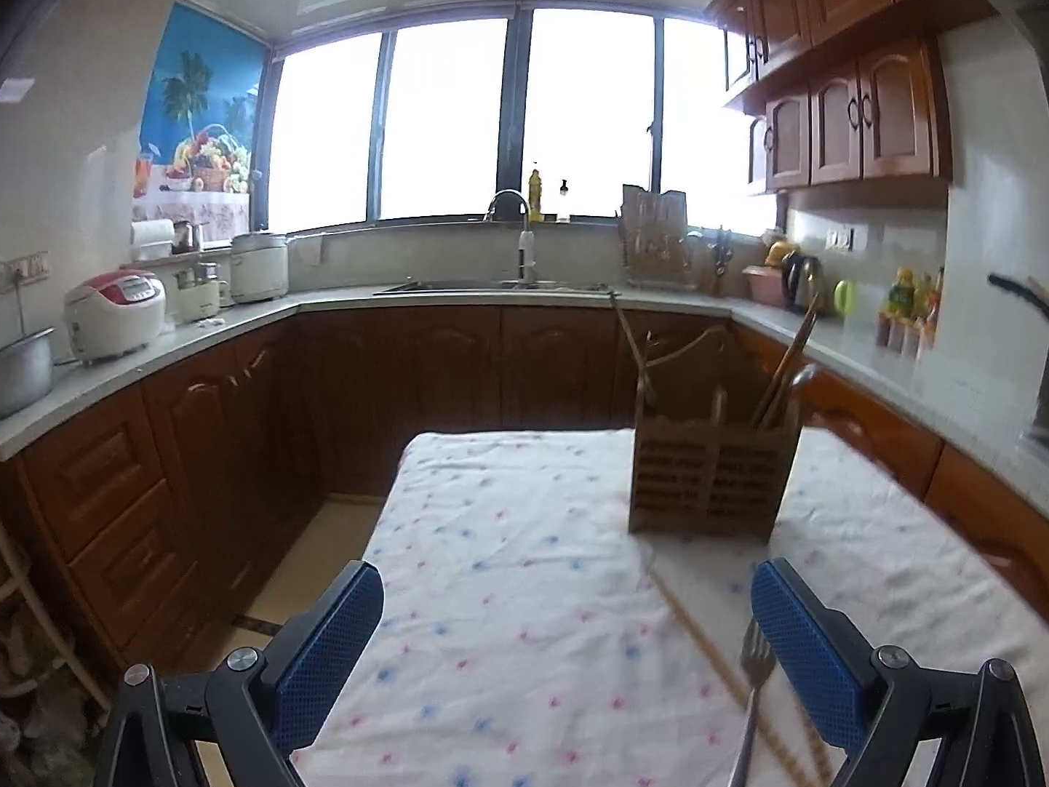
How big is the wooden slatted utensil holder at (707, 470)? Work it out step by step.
True size ≈ 19.1 cm
Edge pixels: (709, 534), (724, 328)
Apparent size = √((724 − 709)² + (534 − 328)²) = 207 px
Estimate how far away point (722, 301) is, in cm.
148.5
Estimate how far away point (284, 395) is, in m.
1.237
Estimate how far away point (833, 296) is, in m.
1.451
